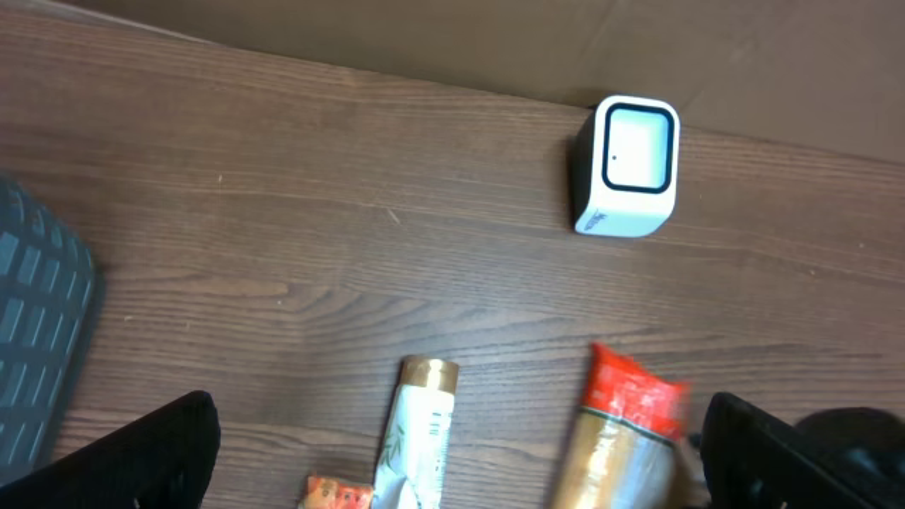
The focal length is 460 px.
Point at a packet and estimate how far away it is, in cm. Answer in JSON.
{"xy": [617, 472], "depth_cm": 40.3}
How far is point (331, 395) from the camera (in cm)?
40.4
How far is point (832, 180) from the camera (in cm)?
57.9
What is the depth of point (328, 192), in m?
0.464
